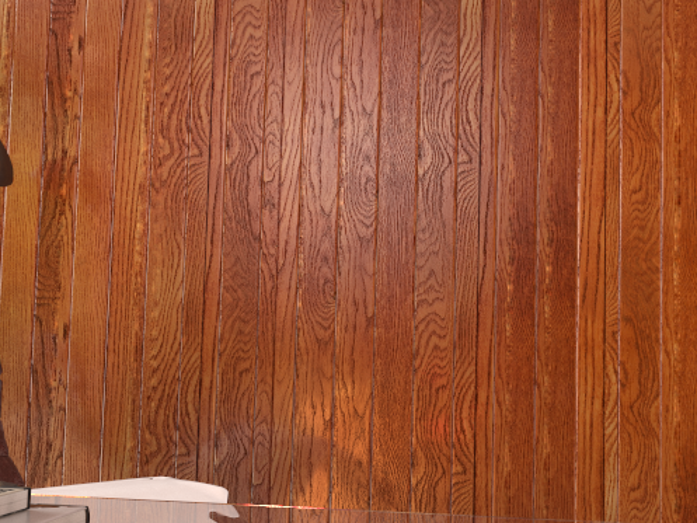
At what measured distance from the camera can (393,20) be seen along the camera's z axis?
3.74 meters

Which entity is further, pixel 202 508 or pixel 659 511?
pixel 659 511

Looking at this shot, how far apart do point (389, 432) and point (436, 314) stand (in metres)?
0.37

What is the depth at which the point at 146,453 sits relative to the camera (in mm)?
3805

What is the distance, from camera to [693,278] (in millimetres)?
3536

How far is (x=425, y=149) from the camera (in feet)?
12.1

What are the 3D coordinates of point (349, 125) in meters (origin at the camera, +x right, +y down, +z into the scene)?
(0.00, -0.41, 3.75)

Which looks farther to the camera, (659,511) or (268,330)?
(268,330)

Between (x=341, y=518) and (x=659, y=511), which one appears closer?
(x=341, y=518)

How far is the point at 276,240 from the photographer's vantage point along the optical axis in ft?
12.4

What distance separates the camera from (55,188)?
391 centimetres

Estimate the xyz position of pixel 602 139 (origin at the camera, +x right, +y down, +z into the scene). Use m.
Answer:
(0.74, -0.36, 3.60)

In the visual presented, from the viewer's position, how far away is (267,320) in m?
3.76

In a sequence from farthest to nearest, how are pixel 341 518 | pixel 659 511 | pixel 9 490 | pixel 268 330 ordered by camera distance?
pixel 268 330 > pixel 659 511 > pixel 341 518 > pixel 9 490

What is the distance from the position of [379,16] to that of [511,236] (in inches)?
30.8

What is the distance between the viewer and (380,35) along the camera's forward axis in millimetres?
3745

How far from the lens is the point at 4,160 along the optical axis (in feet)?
11.7

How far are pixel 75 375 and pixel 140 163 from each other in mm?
679

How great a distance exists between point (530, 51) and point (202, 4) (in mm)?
1030

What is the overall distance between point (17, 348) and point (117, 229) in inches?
19.0

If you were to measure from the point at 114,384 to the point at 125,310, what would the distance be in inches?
8.9

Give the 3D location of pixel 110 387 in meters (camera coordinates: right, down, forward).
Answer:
(-0.72, 0.38, 3.84)

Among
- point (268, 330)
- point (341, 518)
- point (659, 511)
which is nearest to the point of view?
point (341, 518)
